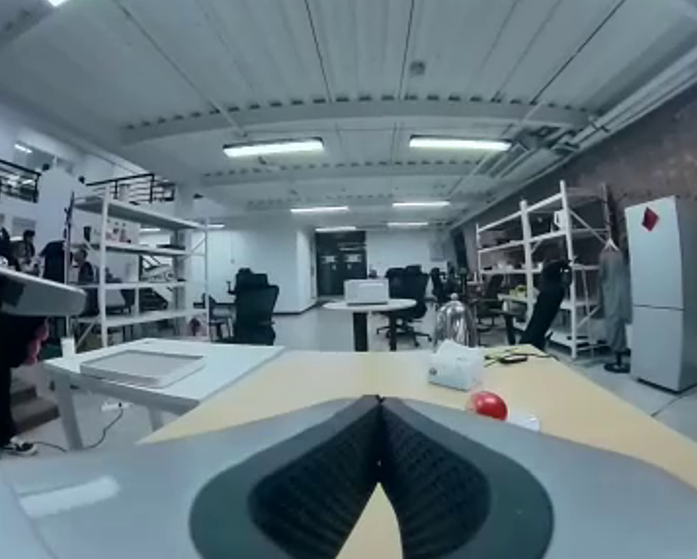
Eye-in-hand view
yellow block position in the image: Yellow block not found
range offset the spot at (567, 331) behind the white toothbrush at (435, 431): Not in view
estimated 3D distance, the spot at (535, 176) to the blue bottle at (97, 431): Blue bottle not visible
